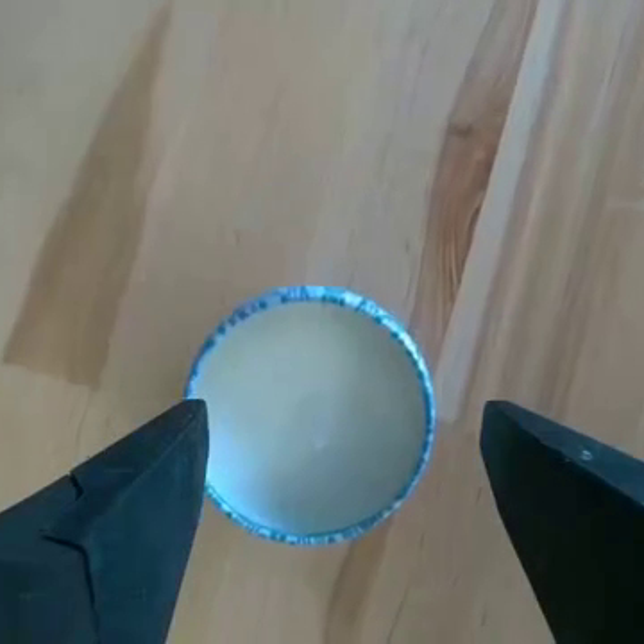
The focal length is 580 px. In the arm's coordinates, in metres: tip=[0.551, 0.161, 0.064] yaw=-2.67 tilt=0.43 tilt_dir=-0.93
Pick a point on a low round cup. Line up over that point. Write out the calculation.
Low round cup: at (312, 412)
Where the gripper would land: (356, 410)
Offset right in the picture ~ -0.011 m
Offset up in the picture ~ -0.001 m
Picture right, in the arm's axes = (cos(yaw), sin(yaw)) = (cos(-2.67), sin(-2.67)) = (-0.891, -0.454)
Picture up, in the arm's axes = (-sin(yaw), cos(yaw)) = (0.454, -0.891)
Move = offset right * picture right + offset up * picture up = -0.011 * (-0.891, -0.454) + (-0.001) * (0.454, -0.891) = (0.009, 0.006) m
New position = tip + move = (0.551, 0.161) + (0.009, 0.006) = (0.560, 0.167) m
Length of the move = sqrt(0.009**2 + 0.006**2) = 0.011 m
Lined up before moving (within 0.02 m)? 0.011 < 0.02, so yes
